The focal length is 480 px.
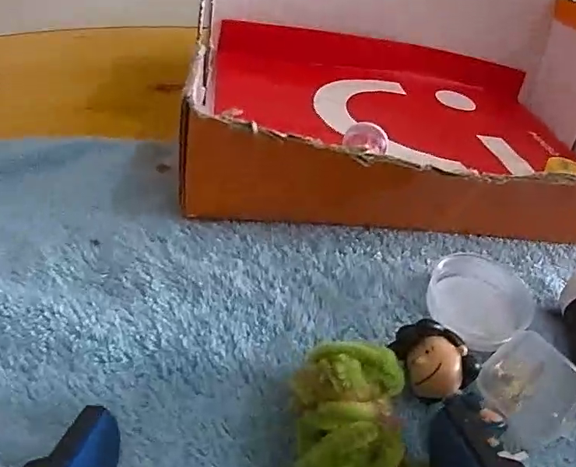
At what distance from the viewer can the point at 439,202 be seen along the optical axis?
0.616ft

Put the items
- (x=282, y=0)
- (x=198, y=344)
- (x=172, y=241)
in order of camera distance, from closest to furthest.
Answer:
1. (x=198, y=344)
2. (x=172, y=241)
3. (x=282, y=0)

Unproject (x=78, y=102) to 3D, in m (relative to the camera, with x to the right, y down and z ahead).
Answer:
(-0.130, -0.085, 0.273)

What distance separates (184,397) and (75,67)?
0.30 m

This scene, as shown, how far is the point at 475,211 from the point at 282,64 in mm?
202

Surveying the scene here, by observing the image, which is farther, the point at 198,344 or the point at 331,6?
the point at 331,6

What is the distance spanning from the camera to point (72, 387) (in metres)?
0.12

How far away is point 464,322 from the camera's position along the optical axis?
0.16 m

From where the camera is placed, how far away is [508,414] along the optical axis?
0.426 feet

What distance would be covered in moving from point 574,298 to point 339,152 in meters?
0.11

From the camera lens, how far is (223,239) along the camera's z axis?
0.584ft

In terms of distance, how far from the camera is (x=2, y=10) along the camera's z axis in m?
0.90

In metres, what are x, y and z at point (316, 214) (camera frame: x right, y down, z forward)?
(0.011, -0.007, 0.187)

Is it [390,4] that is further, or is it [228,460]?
[390,4]

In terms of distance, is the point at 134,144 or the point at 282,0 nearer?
the point at 134,144

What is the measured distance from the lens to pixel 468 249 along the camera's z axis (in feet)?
0.65

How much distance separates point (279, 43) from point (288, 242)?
8.51 inches

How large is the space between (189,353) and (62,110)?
0.656 feet

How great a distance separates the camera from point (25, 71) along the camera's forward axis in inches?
12.30

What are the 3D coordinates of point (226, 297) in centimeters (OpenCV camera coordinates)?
(-2.0, 2.1, 15.6)

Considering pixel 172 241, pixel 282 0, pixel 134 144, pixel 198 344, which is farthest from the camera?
pixel 282 0

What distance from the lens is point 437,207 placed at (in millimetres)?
190

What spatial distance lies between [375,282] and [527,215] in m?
0.09
